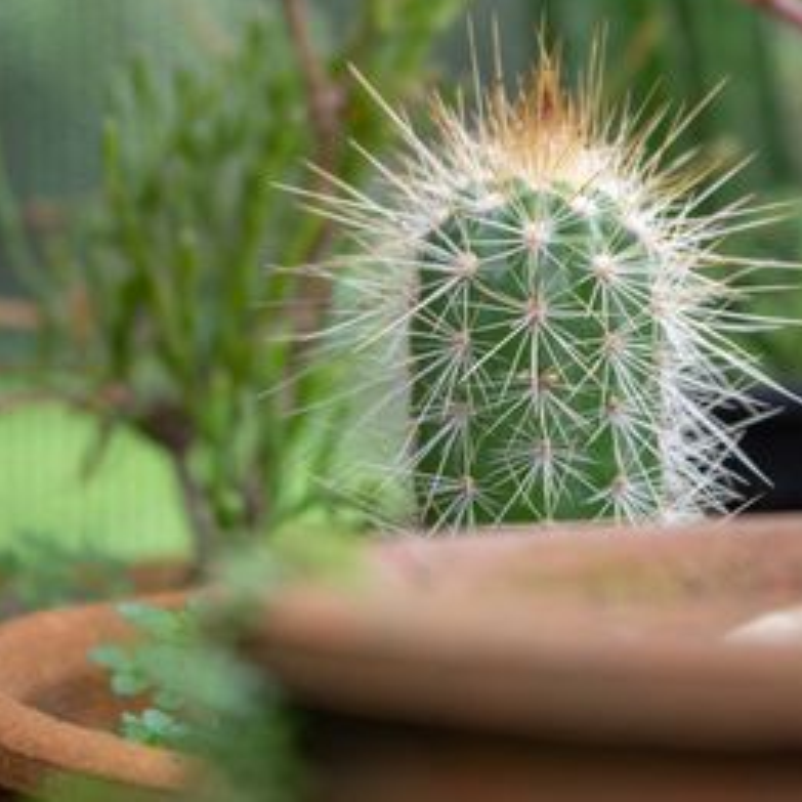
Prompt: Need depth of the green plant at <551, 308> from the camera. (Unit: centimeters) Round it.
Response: 93

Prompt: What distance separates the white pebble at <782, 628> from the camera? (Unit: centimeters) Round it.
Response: 71

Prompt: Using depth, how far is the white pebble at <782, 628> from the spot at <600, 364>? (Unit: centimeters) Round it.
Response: 22

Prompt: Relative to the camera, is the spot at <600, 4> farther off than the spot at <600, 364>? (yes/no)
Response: Yes.

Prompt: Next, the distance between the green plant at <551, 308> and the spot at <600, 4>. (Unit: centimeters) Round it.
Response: 64

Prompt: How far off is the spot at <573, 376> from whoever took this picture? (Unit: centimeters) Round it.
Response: 93

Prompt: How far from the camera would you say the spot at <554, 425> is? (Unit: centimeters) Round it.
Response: 93

